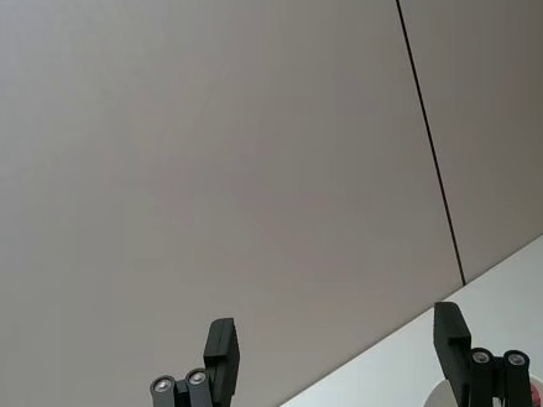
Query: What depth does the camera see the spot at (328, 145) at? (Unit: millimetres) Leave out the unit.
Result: 490
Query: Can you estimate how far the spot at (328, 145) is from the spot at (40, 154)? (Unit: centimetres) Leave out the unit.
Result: 25.7
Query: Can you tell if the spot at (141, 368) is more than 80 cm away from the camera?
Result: No.
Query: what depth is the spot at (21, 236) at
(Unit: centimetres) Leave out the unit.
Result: 40.1
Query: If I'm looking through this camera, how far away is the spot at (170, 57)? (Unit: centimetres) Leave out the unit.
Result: 41.6
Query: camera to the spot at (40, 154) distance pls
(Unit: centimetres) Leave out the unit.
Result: 39.5
